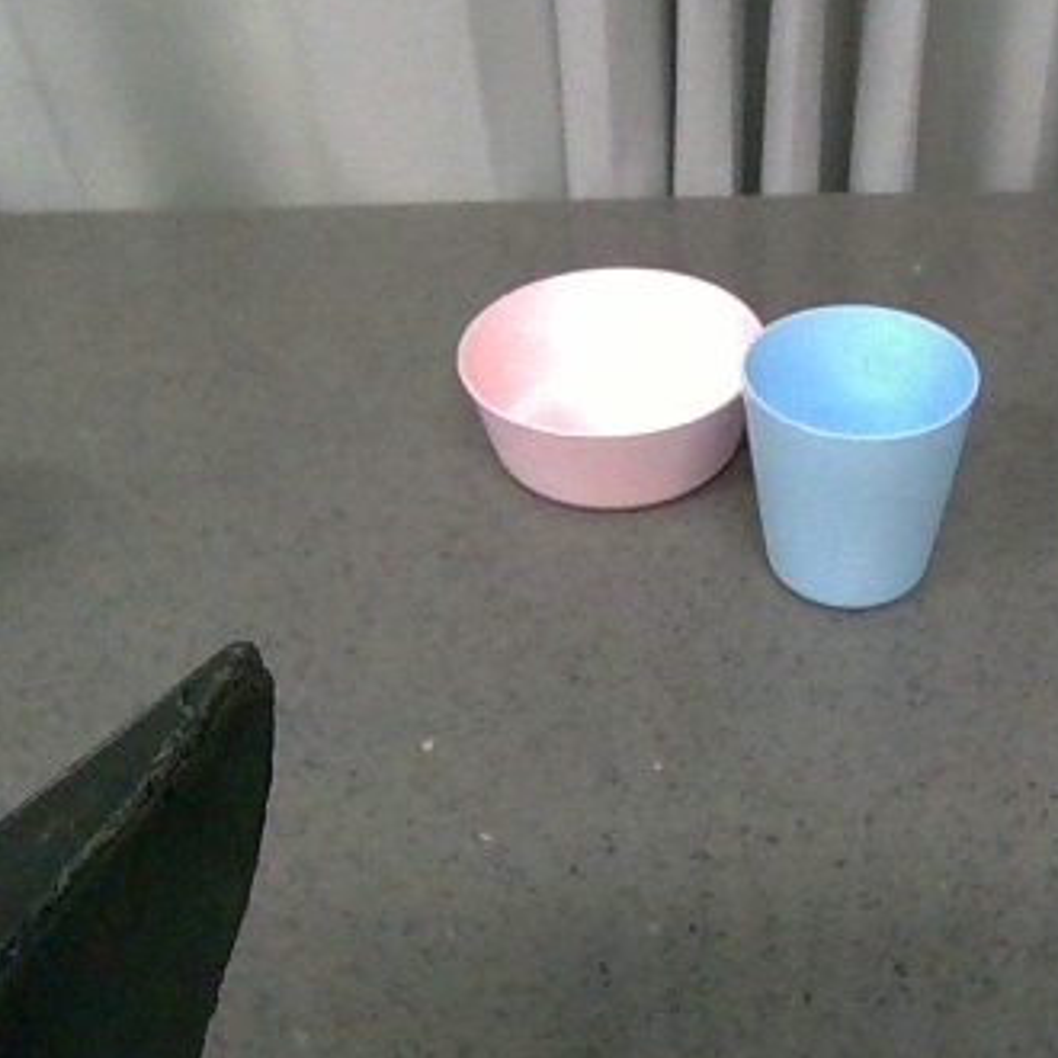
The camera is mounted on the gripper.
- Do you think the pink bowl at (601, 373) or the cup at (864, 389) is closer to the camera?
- Pretty sure it's the cup.
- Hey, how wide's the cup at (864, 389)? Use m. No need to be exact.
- That'd be about 0.07 metres.
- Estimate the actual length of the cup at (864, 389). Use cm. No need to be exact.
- Best guess, 10 centimetres.
